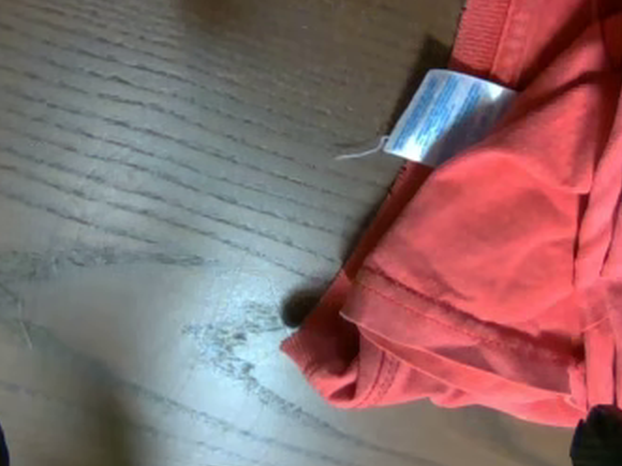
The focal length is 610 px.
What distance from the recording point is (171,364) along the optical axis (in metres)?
0.237

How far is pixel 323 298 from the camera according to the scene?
0.748 feet

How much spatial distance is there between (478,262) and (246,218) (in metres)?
0.080

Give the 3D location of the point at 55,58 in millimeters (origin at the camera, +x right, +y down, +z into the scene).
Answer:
(-78, -53, 182)

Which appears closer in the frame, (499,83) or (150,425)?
(499,83)

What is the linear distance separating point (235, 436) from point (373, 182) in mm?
125

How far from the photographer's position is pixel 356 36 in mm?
188

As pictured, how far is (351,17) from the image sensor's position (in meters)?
0.185

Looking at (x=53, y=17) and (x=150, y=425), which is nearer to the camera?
(x=53, y=17)

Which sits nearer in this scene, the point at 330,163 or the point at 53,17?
the point at 53,17

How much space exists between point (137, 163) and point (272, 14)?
2.57 inches

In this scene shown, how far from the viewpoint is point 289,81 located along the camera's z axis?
19.2cm

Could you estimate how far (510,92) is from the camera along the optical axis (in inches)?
7.63

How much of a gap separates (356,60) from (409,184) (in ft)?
0.152

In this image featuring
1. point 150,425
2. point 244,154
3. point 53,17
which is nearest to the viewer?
point 53,17

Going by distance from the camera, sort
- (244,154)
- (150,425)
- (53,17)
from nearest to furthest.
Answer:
(53,17) < (244,154) < (150,425)

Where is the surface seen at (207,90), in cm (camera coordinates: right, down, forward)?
(-3.3, -4.5, 19.1)

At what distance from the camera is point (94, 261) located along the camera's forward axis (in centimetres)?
21.4

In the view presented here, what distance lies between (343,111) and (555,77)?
6.5 cm

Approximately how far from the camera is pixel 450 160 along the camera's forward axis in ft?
0.638

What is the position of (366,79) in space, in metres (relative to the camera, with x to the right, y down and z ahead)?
(0.017, -0.049, 0.194)

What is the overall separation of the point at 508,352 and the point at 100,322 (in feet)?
0.485

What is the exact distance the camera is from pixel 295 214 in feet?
0.698
